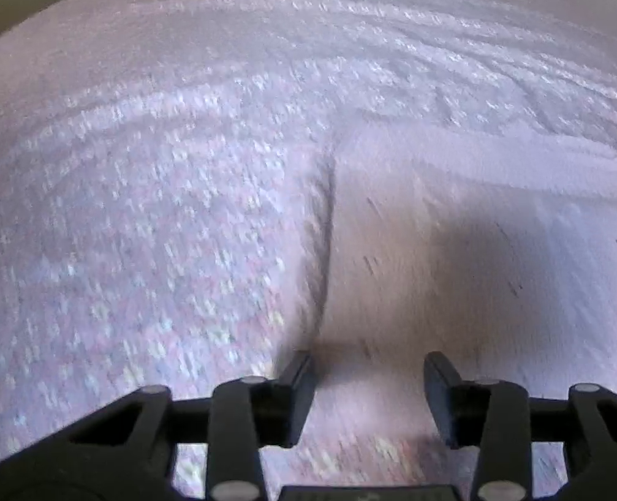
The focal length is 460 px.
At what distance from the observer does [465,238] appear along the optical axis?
24.2 centimetres

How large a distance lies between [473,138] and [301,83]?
0.155 m

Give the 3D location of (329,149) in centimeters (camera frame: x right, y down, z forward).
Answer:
(1.4, -7.0, 31.3)

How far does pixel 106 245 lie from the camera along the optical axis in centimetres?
26.1

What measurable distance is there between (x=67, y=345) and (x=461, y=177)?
25.8 cm

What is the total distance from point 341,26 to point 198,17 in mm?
185

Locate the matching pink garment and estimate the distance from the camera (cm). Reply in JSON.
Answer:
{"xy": [546, 271], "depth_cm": 22.0}

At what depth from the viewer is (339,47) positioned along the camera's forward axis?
43.4 cm

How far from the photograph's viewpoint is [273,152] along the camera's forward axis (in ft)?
1.026

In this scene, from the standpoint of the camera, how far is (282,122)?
0.336 meters

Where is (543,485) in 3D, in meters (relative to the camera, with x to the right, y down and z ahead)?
(0.093, 0.098, 0.151)

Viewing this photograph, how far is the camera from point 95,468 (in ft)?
0.207

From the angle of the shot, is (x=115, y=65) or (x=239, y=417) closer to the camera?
(x=239, y=417)

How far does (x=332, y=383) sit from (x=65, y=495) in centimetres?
15.0

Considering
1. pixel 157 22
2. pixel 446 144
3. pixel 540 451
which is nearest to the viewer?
pixel 540 451

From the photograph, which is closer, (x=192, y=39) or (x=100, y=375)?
(x=100, y=375)

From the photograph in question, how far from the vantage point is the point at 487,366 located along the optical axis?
19.0 cm

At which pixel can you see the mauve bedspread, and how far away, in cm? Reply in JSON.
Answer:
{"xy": [179, 149], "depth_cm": 31.9}

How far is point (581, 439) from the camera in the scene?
0.070 metres
